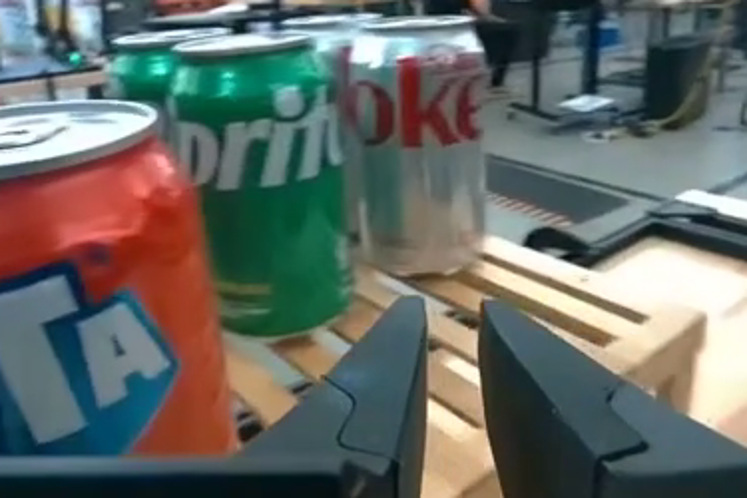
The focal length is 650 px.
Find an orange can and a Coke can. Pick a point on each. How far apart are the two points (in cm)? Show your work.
Orange can: pixel (14, 275), depth ≈ 10.0 cm
Coke can: pixel (417, 60), depth ≈ 28.2 cm
Offset in the image plane ≈ 10.3 cm
Depth offset = 28.2 - 10.0 = 18.2 cm
Distance = √(offset in the image plane² + depth offset²) = √(10.3² + 18.2²) = 20.9 cm
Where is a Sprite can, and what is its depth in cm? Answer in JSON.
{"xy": [257, 128], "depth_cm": 23.4}
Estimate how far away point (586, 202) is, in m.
3.15
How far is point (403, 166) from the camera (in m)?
0.30
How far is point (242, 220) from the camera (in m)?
0.25
